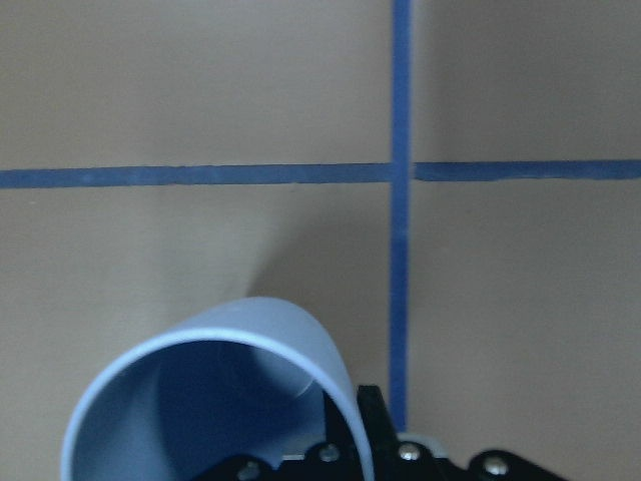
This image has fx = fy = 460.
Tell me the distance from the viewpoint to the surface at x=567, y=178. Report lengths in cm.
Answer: 24.0
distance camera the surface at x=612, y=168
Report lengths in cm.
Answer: 23.9
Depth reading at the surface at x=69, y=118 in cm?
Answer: 24.4
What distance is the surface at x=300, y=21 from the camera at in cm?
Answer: 24.0
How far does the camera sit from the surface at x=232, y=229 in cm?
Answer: 24.5
